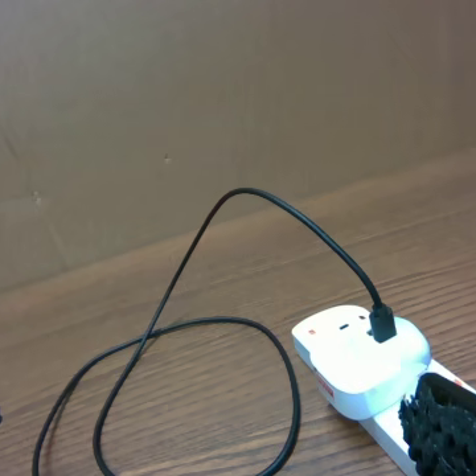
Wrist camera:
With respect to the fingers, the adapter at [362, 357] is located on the right.
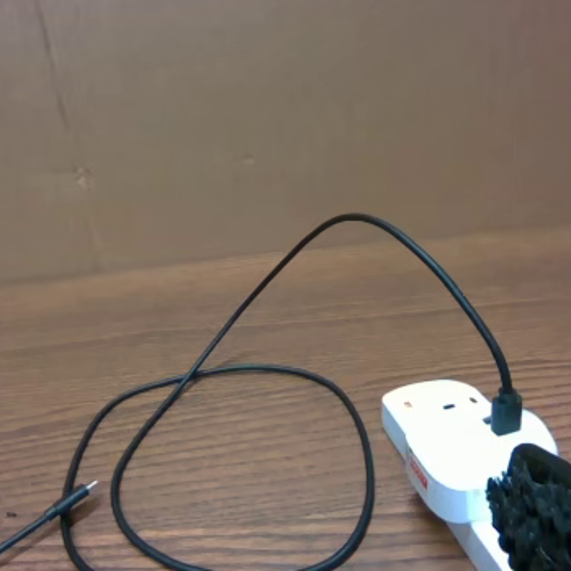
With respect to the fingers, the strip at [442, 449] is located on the right.
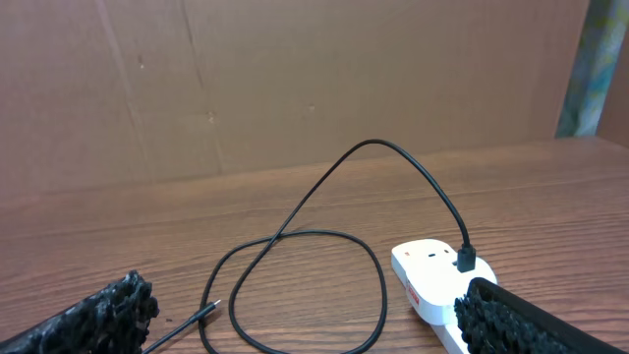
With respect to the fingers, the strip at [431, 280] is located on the right.
